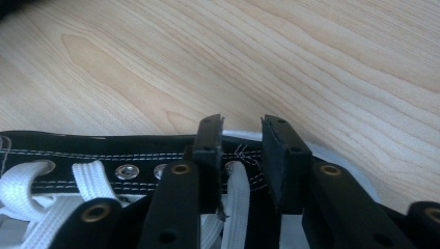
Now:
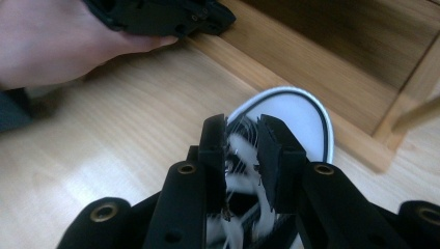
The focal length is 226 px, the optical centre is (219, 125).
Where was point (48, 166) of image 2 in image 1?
[72, 28]
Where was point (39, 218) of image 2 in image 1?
[73, 69]
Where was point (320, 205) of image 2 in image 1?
on the gripper
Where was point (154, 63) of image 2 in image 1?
out of view
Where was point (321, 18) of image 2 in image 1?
out of view
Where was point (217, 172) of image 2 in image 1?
on the gripper
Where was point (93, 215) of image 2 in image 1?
on the gripper
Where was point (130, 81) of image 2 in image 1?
out of view
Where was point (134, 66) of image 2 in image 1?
out of view
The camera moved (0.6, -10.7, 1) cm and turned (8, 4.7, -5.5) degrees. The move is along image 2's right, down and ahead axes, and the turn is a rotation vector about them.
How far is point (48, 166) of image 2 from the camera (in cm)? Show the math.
Match in image 1: (72, 28)
Lens distortion: small
Without the rotation = (72, 28) rotated by (-8, -4.7, 5.5) degrees = (62, 45)
Shift in y = 45 - 166 = -121 px
Pixels from centre = 45 - 125 = -80 px
Depth = (focal length * move down - pixels from centre * move ahead) / shift = (226 * (-10.7) - (-80) * 1) / (-121) = (-2418.2 - (-80)) / (-121) = -2338.2 / (-121) = 19.3 cm
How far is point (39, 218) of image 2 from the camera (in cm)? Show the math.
Match in image 1: (73, 69)
Lens distortion: small
Without the rotation = (73, 69) rotated by (-8, -4.7, 5.5) degrees = (55, 84)
Shift in y = 84 - 218 = -134 px
Pixels from centre = 84 - 125 = -41 px
Depth = (focal length * move down - pixels from centre * move ahead) / shift = (226 * (-10.7) - (-41) * 1) / (-134) = (-2418.2 - (-41)) / (-134) = -2377.2 / (-134) = 17.7 cm
